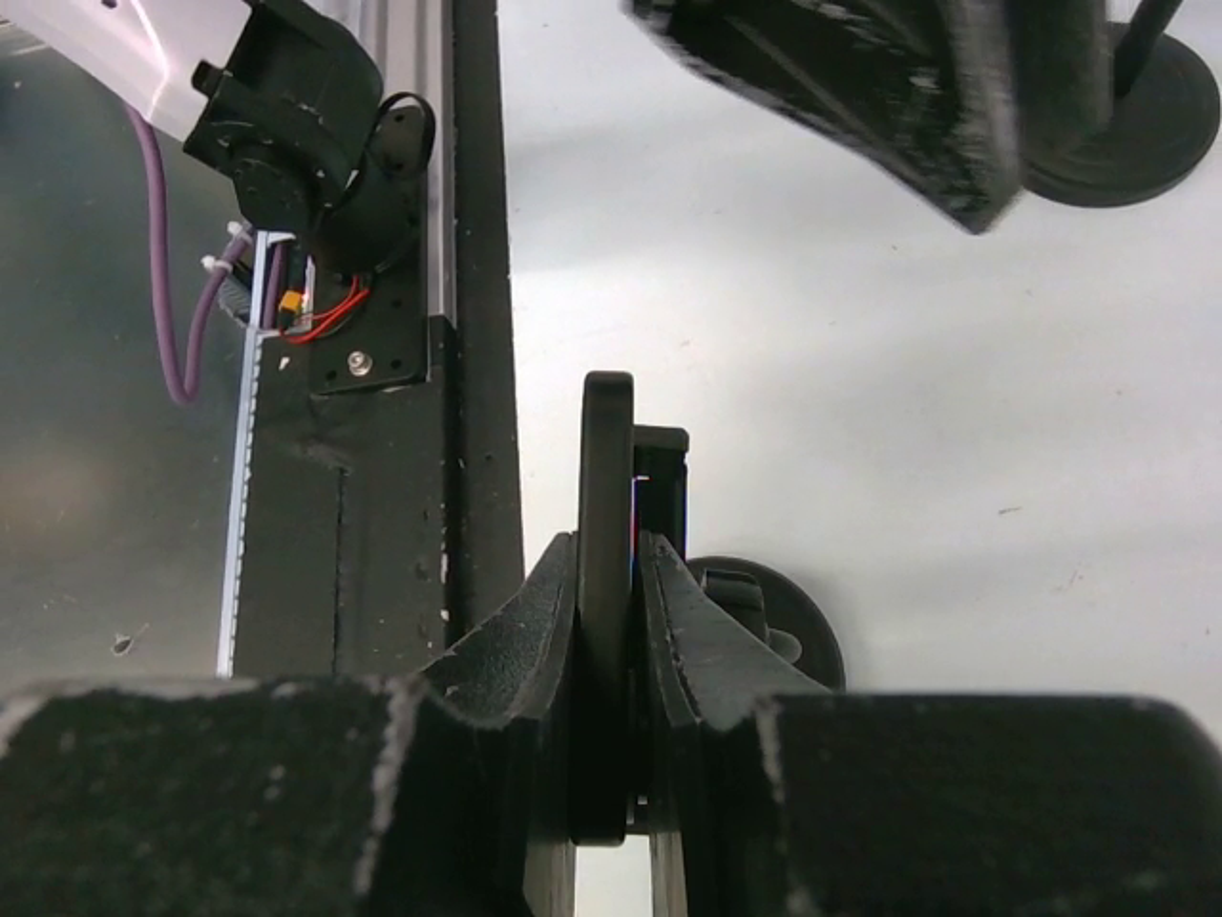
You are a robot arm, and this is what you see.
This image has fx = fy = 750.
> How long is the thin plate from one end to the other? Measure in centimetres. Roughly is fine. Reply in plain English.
Roughly 7 cm at its longest.
